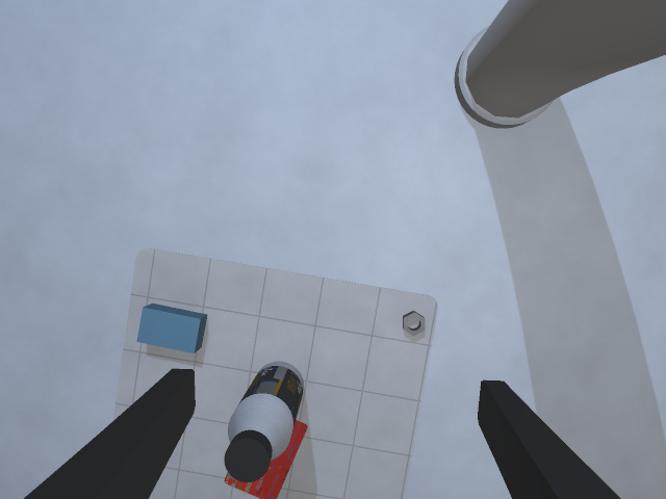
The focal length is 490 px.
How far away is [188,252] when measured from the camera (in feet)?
1.538

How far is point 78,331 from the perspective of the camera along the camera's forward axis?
0.477 metres

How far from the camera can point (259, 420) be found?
35.0 centimetres

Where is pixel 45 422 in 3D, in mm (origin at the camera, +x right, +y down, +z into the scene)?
(-283, 170, 484)

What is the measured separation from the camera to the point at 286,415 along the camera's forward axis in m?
0.369

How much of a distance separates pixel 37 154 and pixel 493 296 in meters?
0.452

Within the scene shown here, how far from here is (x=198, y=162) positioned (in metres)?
0.464

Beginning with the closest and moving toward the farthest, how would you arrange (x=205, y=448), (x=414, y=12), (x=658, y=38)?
(x=658, y=38), (x=414, y=12), (x=205, y=448)

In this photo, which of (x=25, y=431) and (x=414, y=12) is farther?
(x=25, y=431)

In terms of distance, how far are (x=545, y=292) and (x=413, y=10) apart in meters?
0.287

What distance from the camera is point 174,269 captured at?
0.469 metres

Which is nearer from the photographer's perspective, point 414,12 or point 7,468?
point 414,12

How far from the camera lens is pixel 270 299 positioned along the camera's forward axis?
0.468m

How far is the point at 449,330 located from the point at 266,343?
0.173m

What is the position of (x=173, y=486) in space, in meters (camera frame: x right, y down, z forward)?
(-0.156, 0.232, 0.482)

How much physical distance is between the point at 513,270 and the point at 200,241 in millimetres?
296

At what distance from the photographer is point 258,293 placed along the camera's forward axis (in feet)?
1.535
